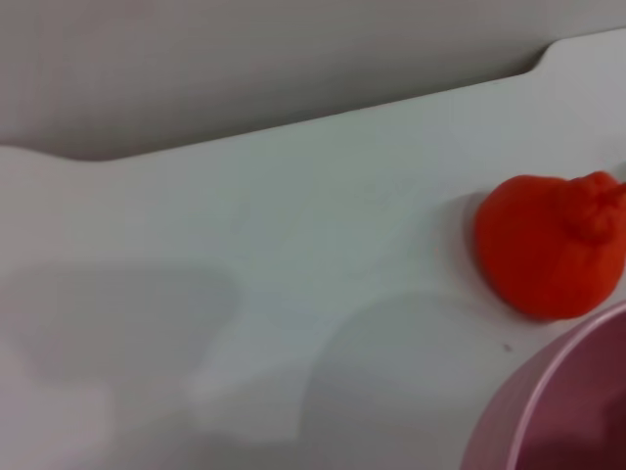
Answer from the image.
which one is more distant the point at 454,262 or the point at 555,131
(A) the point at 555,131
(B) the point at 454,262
A
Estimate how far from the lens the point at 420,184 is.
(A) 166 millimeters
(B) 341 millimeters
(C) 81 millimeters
B
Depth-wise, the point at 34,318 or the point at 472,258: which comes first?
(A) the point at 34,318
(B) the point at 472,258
A
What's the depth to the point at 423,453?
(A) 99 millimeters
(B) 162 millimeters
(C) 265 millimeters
C
